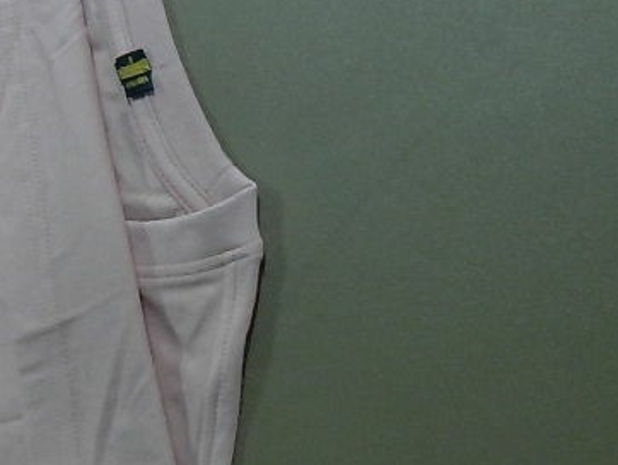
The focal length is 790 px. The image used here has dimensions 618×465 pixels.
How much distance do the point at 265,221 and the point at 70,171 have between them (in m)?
0.075

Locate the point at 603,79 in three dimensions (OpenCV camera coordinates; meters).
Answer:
(0.094, -0.049, 0.252)

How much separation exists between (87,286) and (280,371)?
75mm

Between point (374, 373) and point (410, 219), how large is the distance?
0.168 feet

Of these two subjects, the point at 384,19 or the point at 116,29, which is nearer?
the point at 384,19

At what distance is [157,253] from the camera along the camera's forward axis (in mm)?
275

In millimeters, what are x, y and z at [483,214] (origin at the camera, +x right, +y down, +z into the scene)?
(56, -6, 254)

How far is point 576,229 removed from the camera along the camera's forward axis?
9.73 inches

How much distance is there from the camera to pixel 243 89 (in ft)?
0.914

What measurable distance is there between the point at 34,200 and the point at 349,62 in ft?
0.407

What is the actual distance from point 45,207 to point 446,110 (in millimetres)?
147

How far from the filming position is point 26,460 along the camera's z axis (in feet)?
0.897

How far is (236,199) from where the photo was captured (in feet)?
0.885

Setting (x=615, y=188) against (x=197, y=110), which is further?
(x=197, y=110)

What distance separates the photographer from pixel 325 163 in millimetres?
268

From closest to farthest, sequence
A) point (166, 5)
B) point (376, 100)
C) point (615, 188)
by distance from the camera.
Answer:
point (615, 188)
point (376, 100)
point (166, 5)

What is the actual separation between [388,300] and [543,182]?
6.2cm

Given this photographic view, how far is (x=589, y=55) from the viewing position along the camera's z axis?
25.4 cm

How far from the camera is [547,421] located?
241 millimetres

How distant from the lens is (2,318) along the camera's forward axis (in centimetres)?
28.4

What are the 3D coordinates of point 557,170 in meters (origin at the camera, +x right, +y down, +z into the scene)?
(0.079, -0.020, 0.251)

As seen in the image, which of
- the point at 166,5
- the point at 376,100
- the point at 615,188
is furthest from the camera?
the point at 166,5

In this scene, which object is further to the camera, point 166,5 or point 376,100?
point 166,5
